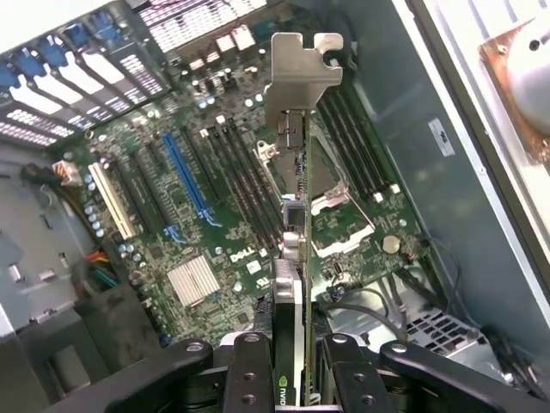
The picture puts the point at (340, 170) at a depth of 37.1 cm.
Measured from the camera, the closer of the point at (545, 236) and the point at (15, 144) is the point at (15, 144).
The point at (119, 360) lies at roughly 26.9 cm from the camera.
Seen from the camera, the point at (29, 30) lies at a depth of 21.6 cm.
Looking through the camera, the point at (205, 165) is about 36.7 cm away.
